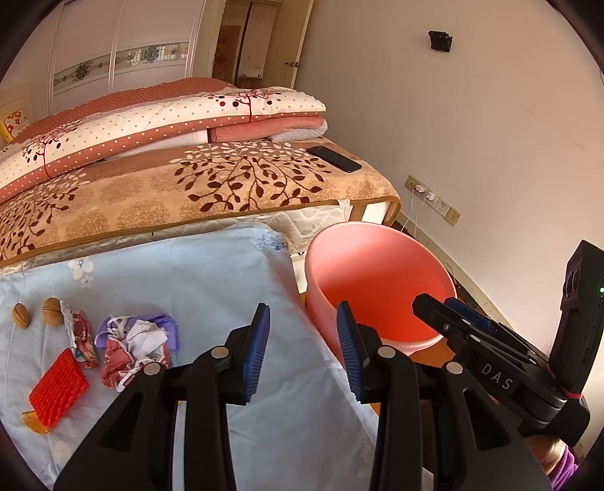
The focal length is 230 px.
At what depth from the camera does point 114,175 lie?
0.38 metres

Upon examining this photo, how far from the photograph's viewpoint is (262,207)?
0.45 m

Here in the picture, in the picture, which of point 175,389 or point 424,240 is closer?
point 175,389

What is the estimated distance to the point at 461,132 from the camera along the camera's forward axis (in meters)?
0.92

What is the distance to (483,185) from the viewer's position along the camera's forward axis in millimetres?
905

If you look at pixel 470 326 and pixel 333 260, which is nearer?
pixel 470 326

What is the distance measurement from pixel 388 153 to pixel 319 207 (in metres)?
1.17

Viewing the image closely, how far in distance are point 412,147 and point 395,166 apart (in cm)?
19.0

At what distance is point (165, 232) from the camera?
385 mm

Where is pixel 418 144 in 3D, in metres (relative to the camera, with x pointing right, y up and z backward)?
(0.708, 0.641, -1.190)

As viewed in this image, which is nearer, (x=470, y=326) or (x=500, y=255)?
(x=470, y=326)

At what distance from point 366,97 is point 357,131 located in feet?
0.97

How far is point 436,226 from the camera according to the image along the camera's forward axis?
1217 mm

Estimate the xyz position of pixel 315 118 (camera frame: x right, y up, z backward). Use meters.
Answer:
(0.039, 0.411, -0.649)

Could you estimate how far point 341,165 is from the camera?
0.57 metres

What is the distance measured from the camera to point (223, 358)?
0.07m

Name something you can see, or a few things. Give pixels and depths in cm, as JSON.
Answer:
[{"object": "pink bin", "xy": [381, 290], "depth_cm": 41.8}, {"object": "brown leaf-patterned blanket", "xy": [211, 189], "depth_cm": 40.9}, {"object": "dark phone", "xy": [333, 159], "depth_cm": 59.6}, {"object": "light blue sheet", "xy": [181, 275], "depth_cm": 26.3}]

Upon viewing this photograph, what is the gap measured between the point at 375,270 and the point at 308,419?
11.45 inches
